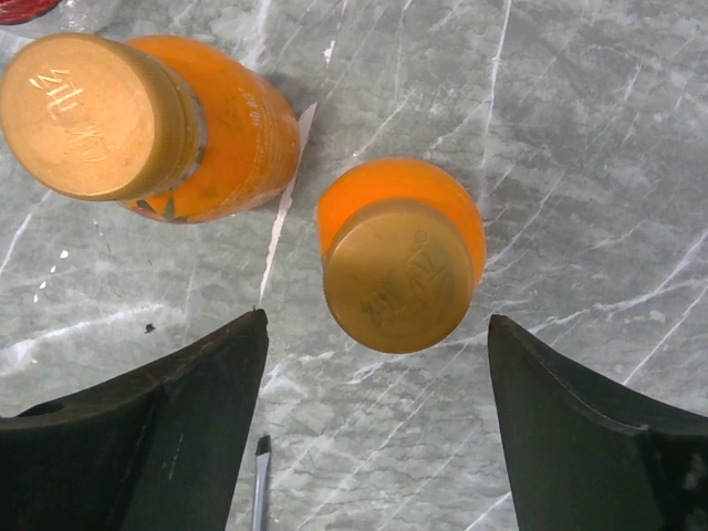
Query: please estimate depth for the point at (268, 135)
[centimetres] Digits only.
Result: 17
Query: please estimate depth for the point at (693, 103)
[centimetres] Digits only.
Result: 21
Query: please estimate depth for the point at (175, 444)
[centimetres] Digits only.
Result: 9
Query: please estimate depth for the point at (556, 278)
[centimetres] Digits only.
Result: 24
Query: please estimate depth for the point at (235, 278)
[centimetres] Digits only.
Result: 25
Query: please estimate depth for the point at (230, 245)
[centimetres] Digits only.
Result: 25
